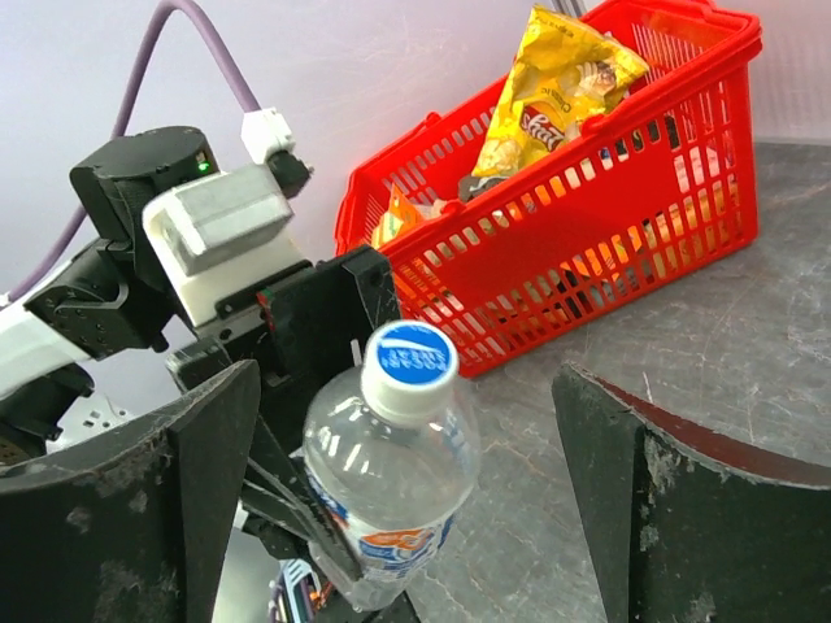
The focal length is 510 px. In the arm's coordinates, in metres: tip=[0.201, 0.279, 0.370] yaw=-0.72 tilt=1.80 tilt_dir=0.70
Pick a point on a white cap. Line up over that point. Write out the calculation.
White cap: pixel (410, 360)
Where the gripper would land: (422, 392)
Gap right in the image: about -0.001 m
Gap up in the image: about 0.011 m
Image right, in the arm's axes = (cos(yaw), sin(yaw)) = (cos(-0.72), sin(-0.72)) = (0.752, -0.659)
Image up, in the arm's axes = (-sin(yaw), cos(yaw)) = (0.659, 0.752)
Move = gap right * image right + gap up * image up = -0.001 * (0.752, -0.659) + 0.011 * (0.659, 0.752) = (0.006, 0.009) m
Goal = tip + move = (0.201, 0.279) + (0.006, 0.009) = (0.207, 0.288) m
Distance to move = sqrt(0.006^2 + 0.009^2) = 0.011 m
Lined up before the move (within 0.02 m)? 0.011 < 0.02, so yes
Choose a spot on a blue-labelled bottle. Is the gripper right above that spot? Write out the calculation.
Blue-labelled bottle: pixel (391, 441)
Where the gripper would land: (422, 392)
Gap right in the image: about -0.026 m
Gap up in the image: about 0.007 m, after correcting for the viewing angle (in raw pixels, the point is below the landing spot)
Image right, in the arm's axes = (cos(yaw), sin(yaw)) = (cos(-0.72), sin(-0.72)) = (0.752, -0.659)
Image up, in the arm's axes = (-sin(yaw), cos(yaw)) = (0.659, 0.752)
Move = gap right * image right + gap up * image up = -0.026 * (0.752, -0.659) + 0.007 * (0.659, 0.752) = (-0.015, 0.022) m
Goal = tip + move = (0.201, 0.279) + (-0.015, 0.022) = (0.186, 0.301) m
Distance to move = sqrt((-0.015)^2 + 0.022^2) = 0.027 m
Lined up (within 0.02 m)? 0.027 >= 0.02, so no
